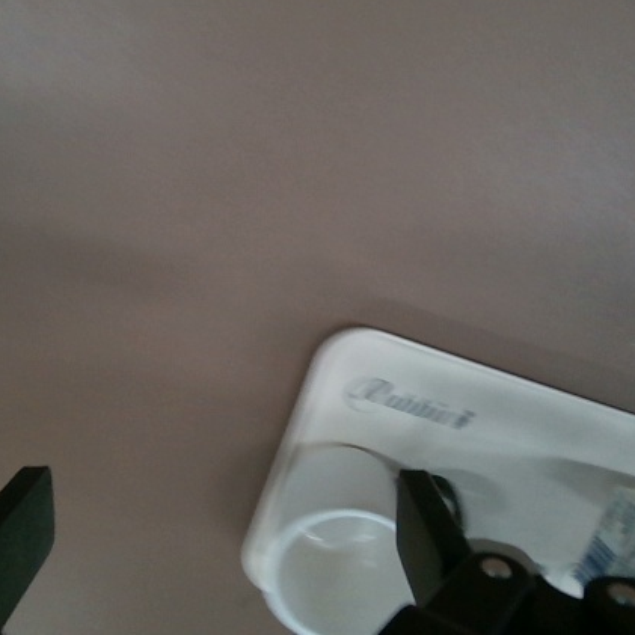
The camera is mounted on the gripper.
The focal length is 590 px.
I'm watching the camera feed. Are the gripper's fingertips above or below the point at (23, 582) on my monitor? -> above
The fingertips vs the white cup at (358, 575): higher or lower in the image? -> higher
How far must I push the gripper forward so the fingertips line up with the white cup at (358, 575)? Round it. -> 23 cm
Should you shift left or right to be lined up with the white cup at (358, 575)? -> right
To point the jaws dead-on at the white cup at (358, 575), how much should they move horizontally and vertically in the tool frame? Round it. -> right by 8 cm and down by 16 cm
